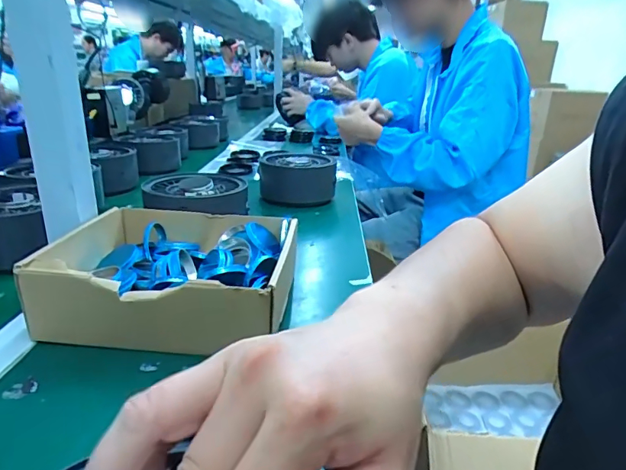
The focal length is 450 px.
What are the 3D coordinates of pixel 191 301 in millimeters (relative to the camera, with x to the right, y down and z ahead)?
(-94, 52, 351)

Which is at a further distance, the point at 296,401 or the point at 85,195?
the point at 85,195

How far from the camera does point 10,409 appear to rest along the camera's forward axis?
0.31m

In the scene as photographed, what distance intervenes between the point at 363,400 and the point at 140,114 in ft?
5.52

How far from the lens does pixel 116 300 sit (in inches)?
14.08

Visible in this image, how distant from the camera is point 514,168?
1191mm

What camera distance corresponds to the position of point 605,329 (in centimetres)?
19.5

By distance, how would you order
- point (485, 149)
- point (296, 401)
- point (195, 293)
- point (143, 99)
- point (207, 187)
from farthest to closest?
point (143, 99), point (485, 149), point (207, 187), point (195, 293), point (296, 401)

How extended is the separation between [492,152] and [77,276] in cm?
101.2

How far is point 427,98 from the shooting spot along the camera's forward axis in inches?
52.84

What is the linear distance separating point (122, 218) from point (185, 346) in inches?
8.17

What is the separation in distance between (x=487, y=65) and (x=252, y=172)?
0.60m

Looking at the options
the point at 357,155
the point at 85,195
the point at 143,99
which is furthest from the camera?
the point at 357,155

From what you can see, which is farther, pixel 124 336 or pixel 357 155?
pixel 357 155

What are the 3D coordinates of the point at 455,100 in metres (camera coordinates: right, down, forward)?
(0.343, -0.325, 1.091)

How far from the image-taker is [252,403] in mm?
156

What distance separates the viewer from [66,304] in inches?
14.31

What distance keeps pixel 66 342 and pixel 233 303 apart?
156mm

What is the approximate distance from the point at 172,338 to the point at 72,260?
0.15 m

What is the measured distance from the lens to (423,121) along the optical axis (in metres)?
1.38

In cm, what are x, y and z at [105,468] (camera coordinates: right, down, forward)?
(-6.8, 7.6, 14.8)

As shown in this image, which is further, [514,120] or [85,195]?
[514,120]

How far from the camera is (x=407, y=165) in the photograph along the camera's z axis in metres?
1.12
